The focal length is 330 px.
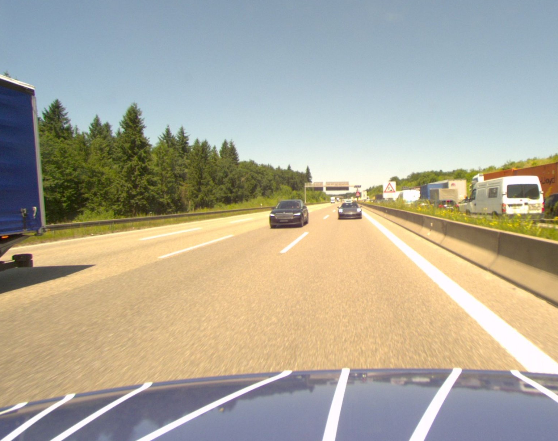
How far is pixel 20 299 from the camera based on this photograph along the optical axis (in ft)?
23.9

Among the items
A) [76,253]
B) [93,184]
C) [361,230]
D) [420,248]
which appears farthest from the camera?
[93,184]

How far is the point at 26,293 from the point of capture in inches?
308

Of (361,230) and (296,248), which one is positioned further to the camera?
(361,230)

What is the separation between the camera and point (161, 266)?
9894mm

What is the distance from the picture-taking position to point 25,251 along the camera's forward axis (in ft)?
25.5

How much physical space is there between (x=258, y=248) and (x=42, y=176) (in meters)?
6.29

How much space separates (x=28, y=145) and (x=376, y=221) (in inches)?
713

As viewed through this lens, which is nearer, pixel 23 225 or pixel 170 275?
pixel 23 225

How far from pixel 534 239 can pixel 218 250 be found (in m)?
9.73

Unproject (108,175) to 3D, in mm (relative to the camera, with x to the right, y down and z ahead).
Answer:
(-32366, -9155, 73981)

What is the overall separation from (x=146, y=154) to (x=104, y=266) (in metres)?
75.0

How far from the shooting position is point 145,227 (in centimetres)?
2556

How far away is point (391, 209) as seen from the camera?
21424mm

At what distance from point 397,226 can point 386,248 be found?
298 inches

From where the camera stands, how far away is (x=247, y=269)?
8.56 metres

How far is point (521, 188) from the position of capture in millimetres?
14749

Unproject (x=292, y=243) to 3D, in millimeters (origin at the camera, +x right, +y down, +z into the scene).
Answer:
(683, 872, 13038)

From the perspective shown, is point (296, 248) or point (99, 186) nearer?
point (296, 248)

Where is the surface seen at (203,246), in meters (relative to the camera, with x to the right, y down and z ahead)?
(-2.64, 0.98, 13.47)

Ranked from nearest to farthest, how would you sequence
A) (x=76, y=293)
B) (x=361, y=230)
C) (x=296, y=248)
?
(x=76, y=293) → (x=296, y=248) → (x=361, y=230)

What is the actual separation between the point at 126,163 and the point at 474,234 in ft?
272

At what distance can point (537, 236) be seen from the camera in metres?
5.61
